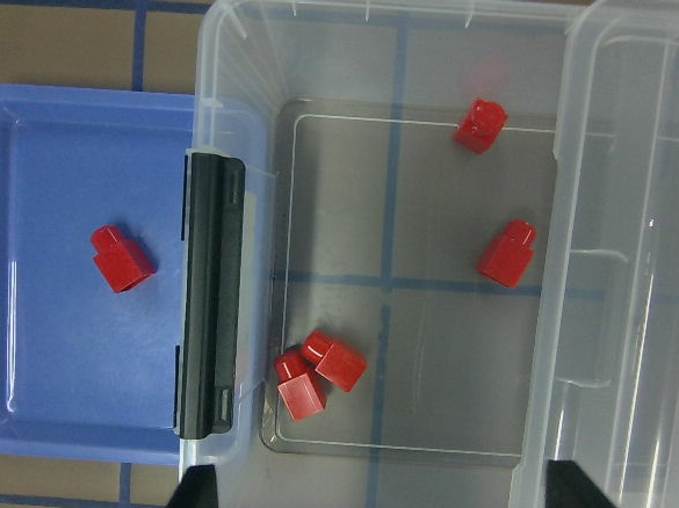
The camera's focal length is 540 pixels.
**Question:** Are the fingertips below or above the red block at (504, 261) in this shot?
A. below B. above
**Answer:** A

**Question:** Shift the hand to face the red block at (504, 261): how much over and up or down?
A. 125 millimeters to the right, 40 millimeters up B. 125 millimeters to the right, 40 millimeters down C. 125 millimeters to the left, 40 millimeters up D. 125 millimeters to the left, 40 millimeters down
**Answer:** A

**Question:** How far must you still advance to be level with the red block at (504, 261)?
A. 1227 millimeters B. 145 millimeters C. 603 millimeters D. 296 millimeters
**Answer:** D

